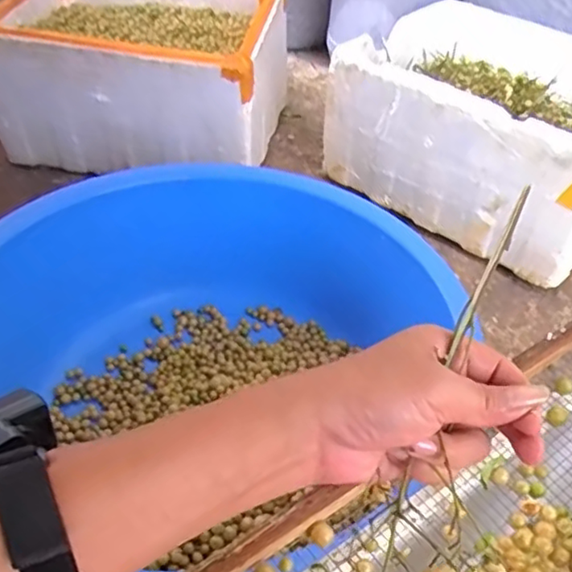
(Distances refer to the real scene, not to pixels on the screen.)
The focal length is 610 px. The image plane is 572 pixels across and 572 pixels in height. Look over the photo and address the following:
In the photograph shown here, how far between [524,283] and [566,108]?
361 millimetres

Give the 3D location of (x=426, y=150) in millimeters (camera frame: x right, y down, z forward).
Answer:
(267, -254, 1175)

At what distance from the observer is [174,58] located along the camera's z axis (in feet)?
3.699

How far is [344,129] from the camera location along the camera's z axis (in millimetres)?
1264

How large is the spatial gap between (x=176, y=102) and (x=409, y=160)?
46.4 cm

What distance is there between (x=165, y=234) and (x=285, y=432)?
0.777 m

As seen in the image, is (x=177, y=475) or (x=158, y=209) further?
(x=158, y=209)

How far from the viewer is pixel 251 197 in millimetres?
1018

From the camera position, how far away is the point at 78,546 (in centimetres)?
24.3

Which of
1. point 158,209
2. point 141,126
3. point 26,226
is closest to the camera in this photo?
point 26,226

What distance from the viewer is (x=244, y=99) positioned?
1.172 m

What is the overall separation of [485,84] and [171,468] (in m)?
1.183

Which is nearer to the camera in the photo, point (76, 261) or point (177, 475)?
point (177, 475)

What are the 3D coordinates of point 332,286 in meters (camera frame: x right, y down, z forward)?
(0.084, 0.001, 1.099)

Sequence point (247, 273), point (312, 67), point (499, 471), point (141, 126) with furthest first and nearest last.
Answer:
point (312, 67) > point (141, 126) > point (247, 273) > point (499, 471)

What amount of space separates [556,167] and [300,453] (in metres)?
0.878

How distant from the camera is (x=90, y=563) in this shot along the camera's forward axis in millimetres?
248

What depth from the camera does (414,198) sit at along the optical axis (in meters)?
1.257

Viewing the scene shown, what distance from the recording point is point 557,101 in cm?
123.0

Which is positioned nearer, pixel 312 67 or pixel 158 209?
pixel 158 209

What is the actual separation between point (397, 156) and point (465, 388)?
0.976 m

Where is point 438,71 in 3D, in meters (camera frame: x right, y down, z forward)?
(0.328, -0.456, 1.342)

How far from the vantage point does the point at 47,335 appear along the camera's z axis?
0.967 metres
